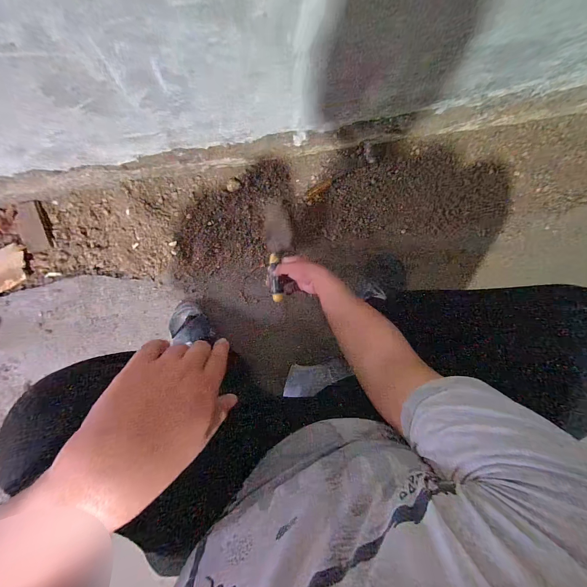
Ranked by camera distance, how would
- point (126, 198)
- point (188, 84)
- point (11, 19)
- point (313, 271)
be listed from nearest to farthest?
point (11, 19)
point (188, 84)
point (313, 271)
point (126, 198)

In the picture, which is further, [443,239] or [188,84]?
[443,239]

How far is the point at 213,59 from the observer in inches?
15.80

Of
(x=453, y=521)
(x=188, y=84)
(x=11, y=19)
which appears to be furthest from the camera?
(x=188, y=84)

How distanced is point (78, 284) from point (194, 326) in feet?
1.120

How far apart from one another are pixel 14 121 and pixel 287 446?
0.671m

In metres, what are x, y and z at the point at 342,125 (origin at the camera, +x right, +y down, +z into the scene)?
(0.119, -0.407, 0.673)

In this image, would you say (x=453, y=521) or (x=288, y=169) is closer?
(x=453, y=521)

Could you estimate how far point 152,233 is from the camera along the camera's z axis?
2.497 ft

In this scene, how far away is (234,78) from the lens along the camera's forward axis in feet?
1.470

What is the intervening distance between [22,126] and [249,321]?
58.5 cm

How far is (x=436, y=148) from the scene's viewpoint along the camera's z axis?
2.647ft

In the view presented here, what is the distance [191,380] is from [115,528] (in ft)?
0.368

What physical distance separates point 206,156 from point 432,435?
0.738m

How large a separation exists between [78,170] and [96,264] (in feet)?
0.797

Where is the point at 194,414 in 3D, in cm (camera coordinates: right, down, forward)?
(-9.1, 11.0, 25.4)

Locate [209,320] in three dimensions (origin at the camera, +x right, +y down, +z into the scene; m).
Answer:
(-0.231, 0.074, 0.760)

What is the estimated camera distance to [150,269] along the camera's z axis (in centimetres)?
77.1

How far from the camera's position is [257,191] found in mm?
789

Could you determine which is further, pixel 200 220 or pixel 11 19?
pixel 200 220

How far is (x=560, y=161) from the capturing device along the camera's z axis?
815mm

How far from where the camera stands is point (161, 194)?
0.761m

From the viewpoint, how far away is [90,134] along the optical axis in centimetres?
52.3
